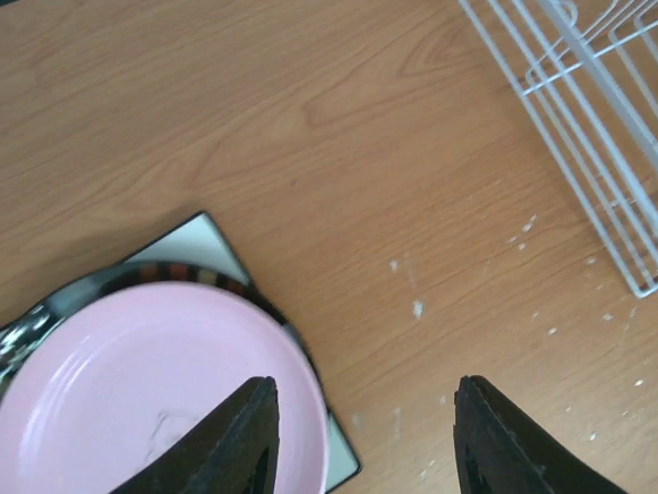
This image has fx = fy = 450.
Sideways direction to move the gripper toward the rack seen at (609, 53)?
right
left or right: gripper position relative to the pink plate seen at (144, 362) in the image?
right
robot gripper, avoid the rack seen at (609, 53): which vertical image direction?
down
